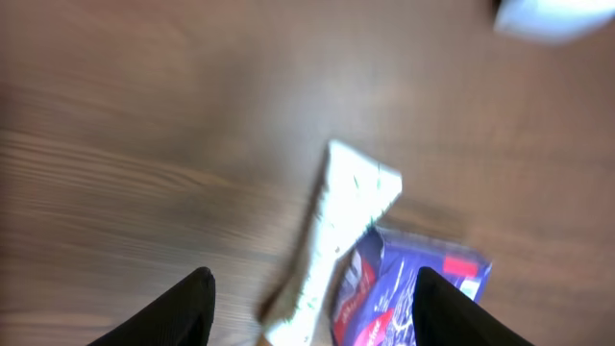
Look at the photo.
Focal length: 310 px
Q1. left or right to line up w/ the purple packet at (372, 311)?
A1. Right, judging by the image.

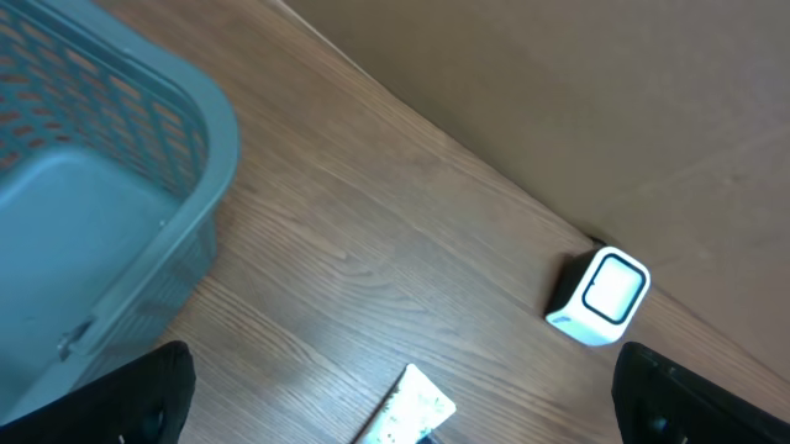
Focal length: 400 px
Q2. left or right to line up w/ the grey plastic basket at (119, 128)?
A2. Left, judging by the image.

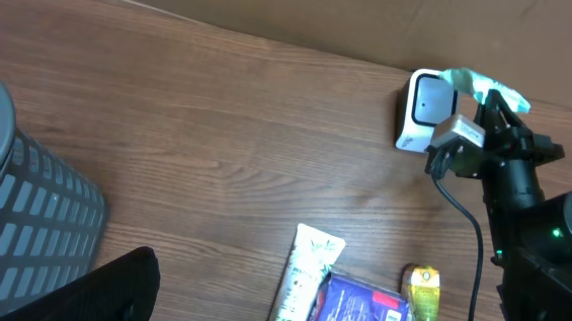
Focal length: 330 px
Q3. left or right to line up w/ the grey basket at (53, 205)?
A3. Left, judging by the image.

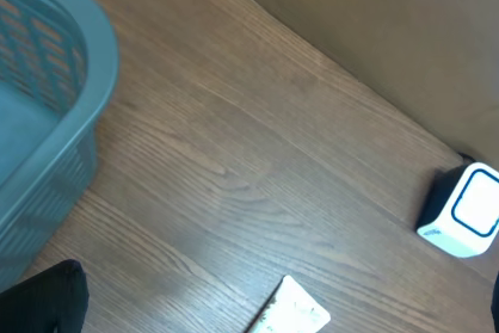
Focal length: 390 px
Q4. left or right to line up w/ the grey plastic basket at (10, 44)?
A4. Left, judging by the image.

